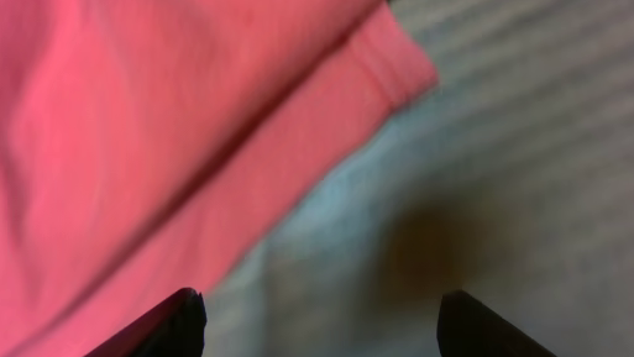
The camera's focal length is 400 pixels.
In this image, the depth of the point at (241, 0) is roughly 13.8 centimeters.
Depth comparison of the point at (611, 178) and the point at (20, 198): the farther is the point at (20, 198).
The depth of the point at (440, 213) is 12.6 centimeters.
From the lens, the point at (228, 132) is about 13.8 centimeters away.
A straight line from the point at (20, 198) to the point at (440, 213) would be 15.4 centimeters long.
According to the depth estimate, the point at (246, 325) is 13.6 centimeters from the camera.
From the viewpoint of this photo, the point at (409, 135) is 12.8 centimeters away.
